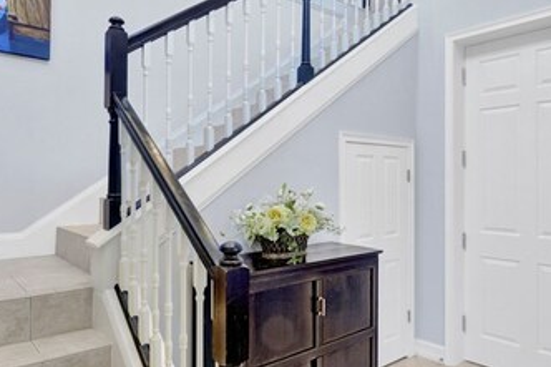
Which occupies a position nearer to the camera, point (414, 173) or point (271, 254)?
point (271, 254)

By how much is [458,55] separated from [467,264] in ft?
5.35

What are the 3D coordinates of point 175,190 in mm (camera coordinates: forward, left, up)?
(1631, 348, -26)

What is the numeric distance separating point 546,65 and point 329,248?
78.2 inches

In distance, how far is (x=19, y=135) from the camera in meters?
2.96

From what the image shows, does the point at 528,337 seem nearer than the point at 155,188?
No

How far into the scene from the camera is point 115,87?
6.99 feet

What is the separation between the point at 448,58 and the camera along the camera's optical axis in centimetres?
343

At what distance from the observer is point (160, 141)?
10.7 ft

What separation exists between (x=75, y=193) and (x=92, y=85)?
748mm

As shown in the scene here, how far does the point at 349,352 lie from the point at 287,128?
1.34m

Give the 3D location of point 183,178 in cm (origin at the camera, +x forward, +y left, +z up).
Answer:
(229, 45, 2)

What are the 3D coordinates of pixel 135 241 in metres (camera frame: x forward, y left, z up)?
(1.93, 0.58, -0.25)

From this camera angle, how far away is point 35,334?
1872 millimetres

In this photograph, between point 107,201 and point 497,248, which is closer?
point 107,201

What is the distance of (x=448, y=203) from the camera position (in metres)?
3.35

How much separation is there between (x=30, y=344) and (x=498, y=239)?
296 cm

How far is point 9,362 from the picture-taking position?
1.67 meters

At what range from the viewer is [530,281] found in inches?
119

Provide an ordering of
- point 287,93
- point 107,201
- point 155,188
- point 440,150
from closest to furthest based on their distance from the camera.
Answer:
point 155,188
point 107,201
point 287,93
point 440,150

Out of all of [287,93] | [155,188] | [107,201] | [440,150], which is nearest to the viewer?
[155,188]

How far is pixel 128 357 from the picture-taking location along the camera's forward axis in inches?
69.0

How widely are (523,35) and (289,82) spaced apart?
1.71m
